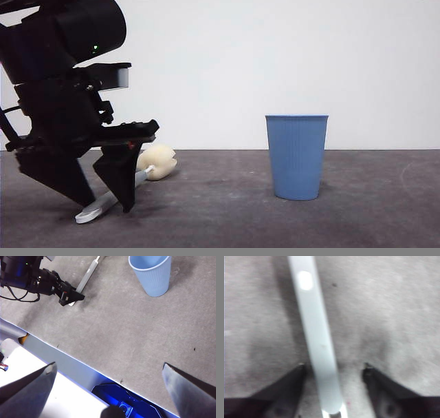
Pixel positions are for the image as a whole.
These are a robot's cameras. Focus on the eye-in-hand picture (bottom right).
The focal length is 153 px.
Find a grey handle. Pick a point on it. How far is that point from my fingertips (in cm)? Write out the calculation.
Where the fingertips would meet: pixel (334, 368), depth ≈ 13.3 cm
Grey handle: pixel (318, 340), depth ≈ 11.1 cm
Ahead = object depth - fingertip depth = 11.1 - 13.3 = -2.2 cm
Right of the fingertips ≈ -1.1 cm
Down from the fingertips ≈ -2.4 cm
Straight-line distance = √(ahead² + right² + down²) = √((-2.2)² + (-1.1)² + (-2.4)²) = 3.4 cm
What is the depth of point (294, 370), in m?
0.115
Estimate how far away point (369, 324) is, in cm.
14.6
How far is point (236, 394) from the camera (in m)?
0.128
